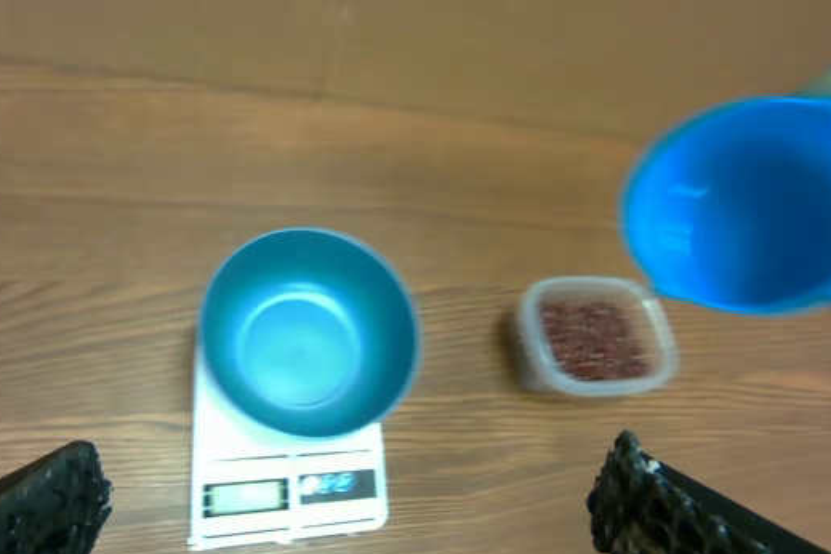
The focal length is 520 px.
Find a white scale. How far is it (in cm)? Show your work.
Location: (284, 489)
Edge pixels: (192, 449), (383, 449)
Apparent size = 383 - 192 = 191 px
Real size ~ 15.6 cm
Depth = focal length * real size / apparent size = 520 * 15.6 / 191 = 42.5 cm
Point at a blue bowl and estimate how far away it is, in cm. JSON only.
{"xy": [308, 314], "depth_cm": 46.1}
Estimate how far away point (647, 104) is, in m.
0.718
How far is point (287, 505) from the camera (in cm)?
40.9
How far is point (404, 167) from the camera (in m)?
0.619
